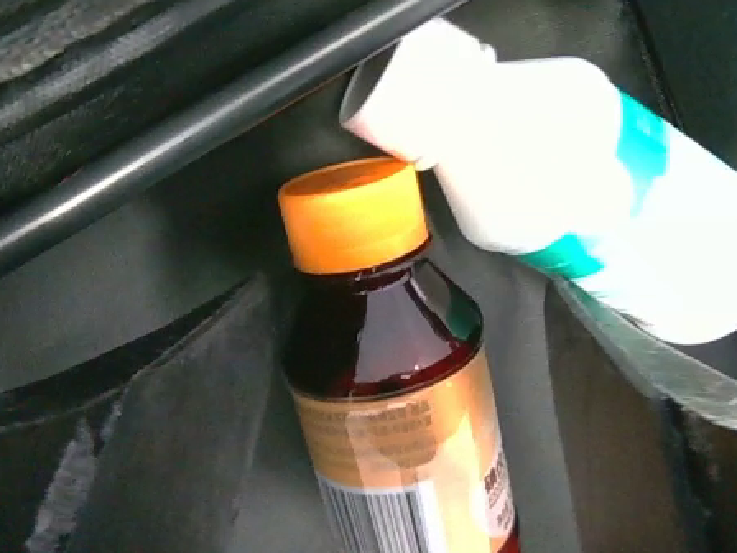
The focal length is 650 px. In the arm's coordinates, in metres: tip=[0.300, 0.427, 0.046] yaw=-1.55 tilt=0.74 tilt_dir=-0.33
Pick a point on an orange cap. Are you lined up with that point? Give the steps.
Orange cap: at (356, 219)
Going straight down, the gripper lands at: (409, 292)
Offset right in the image ≈ -0.016 m
Offset up in the image ≈ 0.022 m
Image right, in the arm's axes = (cos(yaw), sin(yaw)) = (cos(-1.55), sin(-1.55)) = (0.021, -1.000)
Image up, in the arm's axes = (-sin(yaw), cos(yaw)) = (1.000, 0.021)
Move = offset right × image right + offset up × image up = -0.016 × (0.021, -1.000) + 0.022 × (1.000, 0.021) = (0.022, 0.016) m
Goal = tip + move = (0.300, 0.427) + (0.022, 0.016) = (0.322, 0.443) m
Length of the move = √(0.022² + 0.016²) = 0.027 m
Lined up (within 0.02 m)? 0.027 ≥ 0.02, so no
